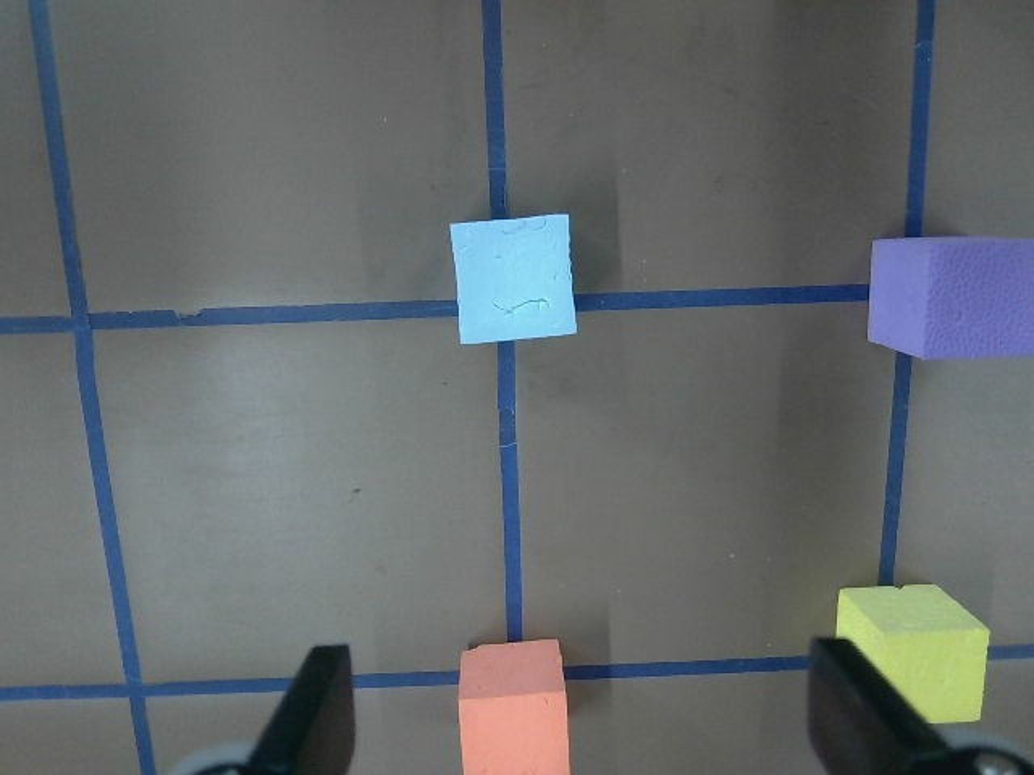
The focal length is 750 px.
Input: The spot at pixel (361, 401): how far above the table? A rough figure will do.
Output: It's 0 cm up.
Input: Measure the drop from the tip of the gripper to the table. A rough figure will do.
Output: The drop is 29 cm.
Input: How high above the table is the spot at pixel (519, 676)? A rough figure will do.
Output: Its height is 4 cm.
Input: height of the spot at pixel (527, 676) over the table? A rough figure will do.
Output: Its height is 4 cm.
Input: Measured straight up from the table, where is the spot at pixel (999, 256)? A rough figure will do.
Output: Its height is 6 cm.
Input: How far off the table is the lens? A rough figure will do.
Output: It's 43 cm up.
